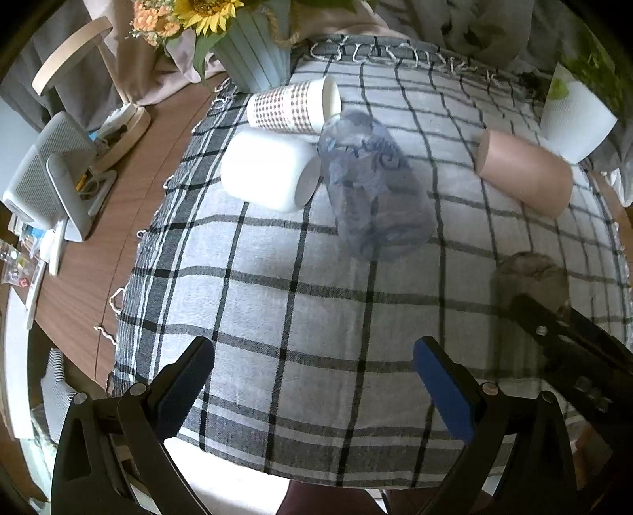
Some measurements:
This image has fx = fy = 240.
Give the depth of the spot at pixel (151, 409) relative to the camera. In mm, please. Number only.
56
What is the distance between the camera and the spot at pixel (171, 247), in mm? Number only.
222
Give an estimate of the distance between the spot at pixel (302, 62) and the spot at pixel (151, 409). In mm, please. Number only.
519
